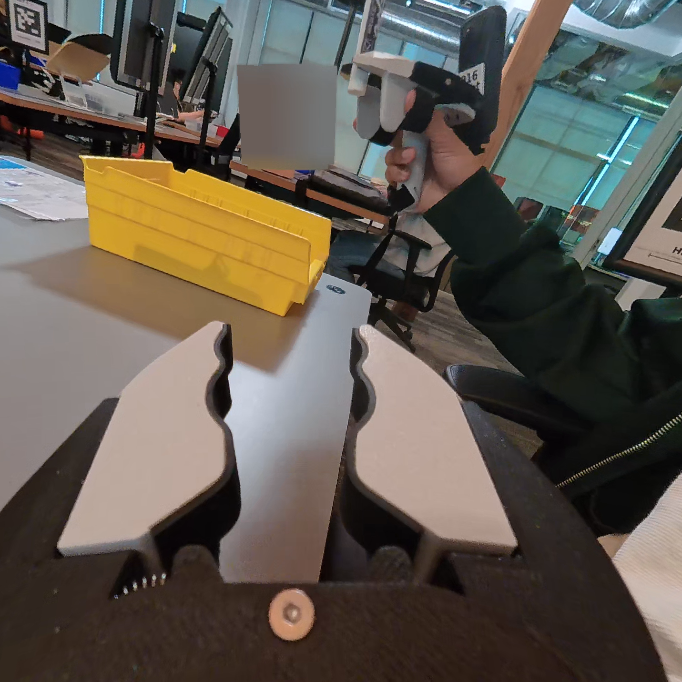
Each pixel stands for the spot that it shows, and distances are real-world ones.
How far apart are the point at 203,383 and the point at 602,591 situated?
0.275 feet

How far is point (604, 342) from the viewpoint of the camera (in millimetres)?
435

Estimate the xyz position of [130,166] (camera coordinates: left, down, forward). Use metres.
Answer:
(0.288, -0.236, 0.498)

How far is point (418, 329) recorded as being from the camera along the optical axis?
306.6 centimetres

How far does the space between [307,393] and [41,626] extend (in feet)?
0.979

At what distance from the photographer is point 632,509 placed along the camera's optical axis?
351 millimetres

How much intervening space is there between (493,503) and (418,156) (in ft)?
1.390

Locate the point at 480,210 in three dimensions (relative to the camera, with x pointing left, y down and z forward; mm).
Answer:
(-140, -134, 425)

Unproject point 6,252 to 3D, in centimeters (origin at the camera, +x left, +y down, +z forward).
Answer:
(35.2, -9.2, 36.6)

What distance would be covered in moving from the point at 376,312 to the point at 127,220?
212.1 cm

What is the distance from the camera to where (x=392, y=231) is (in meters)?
1.847

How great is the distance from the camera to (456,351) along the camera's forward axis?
290.0 centimetres

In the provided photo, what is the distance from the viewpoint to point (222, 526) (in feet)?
0.232

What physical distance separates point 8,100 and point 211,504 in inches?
98.79

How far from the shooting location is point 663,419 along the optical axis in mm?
361

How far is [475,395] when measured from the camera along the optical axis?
0.432 meters

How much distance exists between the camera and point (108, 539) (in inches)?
2.27
